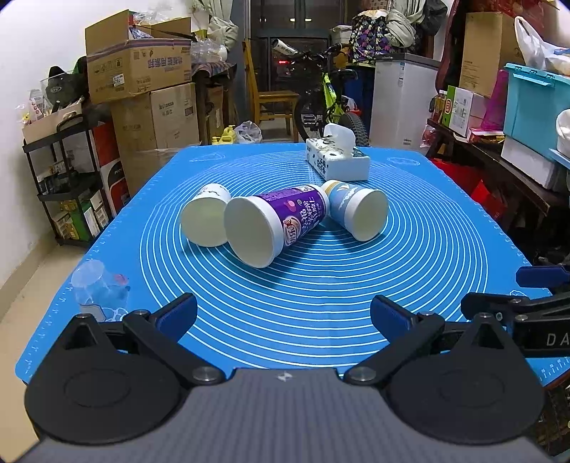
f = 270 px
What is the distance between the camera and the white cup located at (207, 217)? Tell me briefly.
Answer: The depth of the white cup located at (207, 217) is 310 millimetres.
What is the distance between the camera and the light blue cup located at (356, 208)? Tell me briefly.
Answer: The depth of the light blue cup located at (356, 208) is 308 millimetres.
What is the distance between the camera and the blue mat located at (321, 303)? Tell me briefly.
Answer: The depth of the blue mat located at (321, 303) is 259 millimetres.
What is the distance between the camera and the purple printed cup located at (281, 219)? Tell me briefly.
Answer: The depth of the purple printed cup located at (281, 219) is 276 millimetres.
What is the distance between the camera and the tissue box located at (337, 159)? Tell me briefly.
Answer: The depth of the tissue box located at (337, 159) is 463 millimetres.
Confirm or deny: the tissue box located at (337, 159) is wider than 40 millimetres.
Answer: Yes
